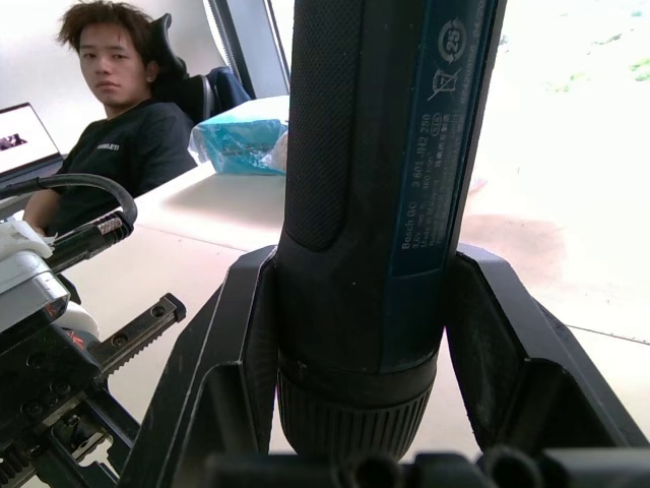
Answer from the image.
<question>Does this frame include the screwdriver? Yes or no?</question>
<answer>yes</answer>
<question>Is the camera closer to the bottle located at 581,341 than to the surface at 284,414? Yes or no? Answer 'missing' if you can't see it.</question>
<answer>missing</answer>
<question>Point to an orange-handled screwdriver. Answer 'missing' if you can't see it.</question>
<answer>missing</answer>
